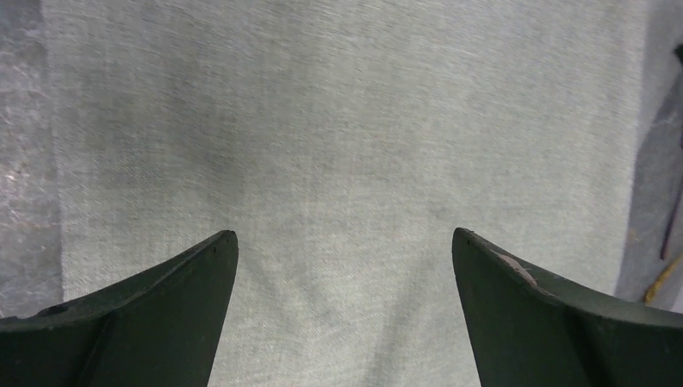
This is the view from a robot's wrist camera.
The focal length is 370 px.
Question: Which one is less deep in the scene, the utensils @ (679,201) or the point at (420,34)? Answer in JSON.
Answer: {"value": "point at (420,34)"}

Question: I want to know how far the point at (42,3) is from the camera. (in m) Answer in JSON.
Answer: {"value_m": 0.126}

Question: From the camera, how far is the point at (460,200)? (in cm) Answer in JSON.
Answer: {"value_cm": 25.3}

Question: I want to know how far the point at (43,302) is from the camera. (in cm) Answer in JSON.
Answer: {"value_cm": 15.3}

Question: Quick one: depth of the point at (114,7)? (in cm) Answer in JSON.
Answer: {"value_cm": 13.5}

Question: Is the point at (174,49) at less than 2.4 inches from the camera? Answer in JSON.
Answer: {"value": false}

